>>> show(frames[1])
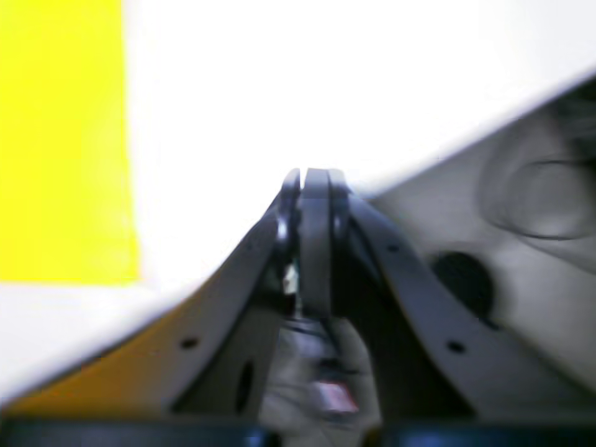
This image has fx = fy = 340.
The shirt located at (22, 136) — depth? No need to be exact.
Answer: 18 centimetres
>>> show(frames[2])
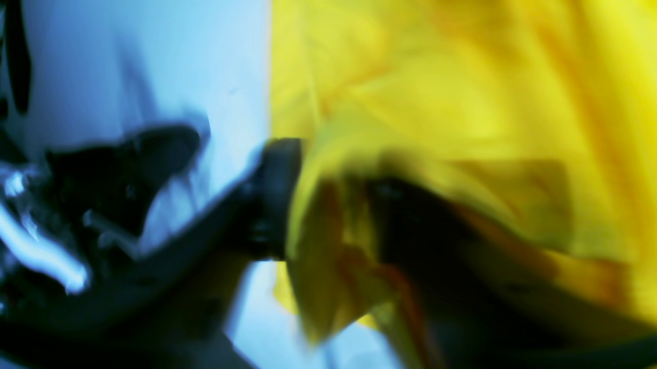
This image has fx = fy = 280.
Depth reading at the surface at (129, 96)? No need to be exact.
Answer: 28 centimetres
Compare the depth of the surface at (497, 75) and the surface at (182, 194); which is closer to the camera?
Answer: the surface at (497, 75)
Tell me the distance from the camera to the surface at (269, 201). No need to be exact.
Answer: 8 centimetres
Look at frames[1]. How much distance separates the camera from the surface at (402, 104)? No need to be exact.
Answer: 16 centimetres
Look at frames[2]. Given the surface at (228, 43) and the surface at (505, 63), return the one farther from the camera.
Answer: the surface at (228, 43)
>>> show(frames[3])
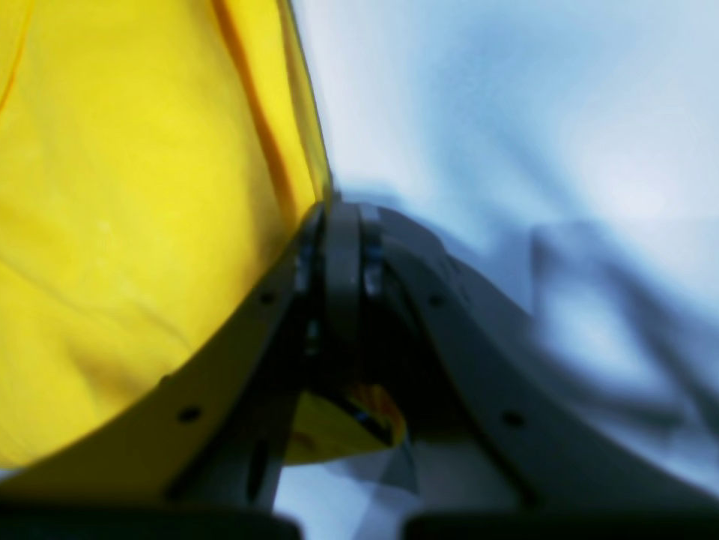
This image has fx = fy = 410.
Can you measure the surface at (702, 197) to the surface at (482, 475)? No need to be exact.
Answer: 9 centimetres
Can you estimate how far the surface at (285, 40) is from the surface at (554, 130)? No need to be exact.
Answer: 8 centimetres
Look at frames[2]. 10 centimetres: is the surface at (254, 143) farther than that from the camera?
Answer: yep
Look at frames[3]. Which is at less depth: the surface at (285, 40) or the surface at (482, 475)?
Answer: the surface at (482, 475)
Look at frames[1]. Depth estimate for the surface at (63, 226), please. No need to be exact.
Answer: 18 centimetres
